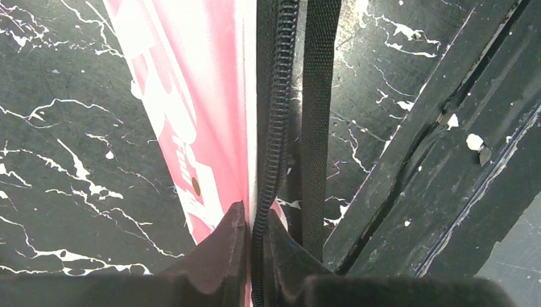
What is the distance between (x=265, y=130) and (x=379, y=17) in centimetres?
19.1

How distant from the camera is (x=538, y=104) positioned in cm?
30.4

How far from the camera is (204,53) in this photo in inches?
9.85

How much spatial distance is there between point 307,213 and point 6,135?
24.0 cm

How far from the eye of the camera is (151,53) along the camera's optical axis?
247 mm

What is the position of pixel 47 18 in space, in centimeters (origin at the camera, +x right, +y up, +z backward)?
(-15.3, 9.2, -23.7)

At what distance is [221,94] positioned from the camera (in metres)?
0.260

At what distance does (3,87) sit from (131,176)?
108 mm

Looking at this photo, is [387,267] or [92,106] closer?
[92,106]

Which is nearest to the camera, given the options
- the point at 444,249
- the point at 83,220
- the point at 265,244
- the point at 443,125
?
the point at 265,244

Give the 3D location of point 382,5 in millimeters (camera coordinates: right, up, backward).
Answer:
(82, 109, -266)

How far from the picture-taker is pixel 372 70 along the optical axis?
0.277 m

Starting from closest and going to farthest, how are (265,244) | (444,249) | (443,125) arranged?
(265,244) → (443,125) → (444,249)

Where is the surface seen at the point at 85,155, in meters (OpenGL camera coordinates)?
(-0.142, -0.002, -0.263)

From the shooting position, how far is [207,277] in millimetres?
74

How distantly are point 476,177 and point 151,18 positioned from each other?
0.978 feet

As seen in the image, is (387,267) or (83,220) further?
(387,267)

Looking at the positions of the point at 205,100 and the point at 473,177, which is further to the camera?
the point at 473,177

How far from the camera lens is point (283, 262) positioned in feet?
0.277

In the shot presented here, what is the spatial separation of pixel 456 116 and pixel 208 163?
211mm

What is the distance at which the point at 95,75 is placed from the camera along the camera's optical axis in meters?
0.250

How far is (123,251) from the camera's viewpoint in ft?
0.943

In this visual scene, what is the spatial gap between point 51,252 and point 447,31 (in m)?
0.365
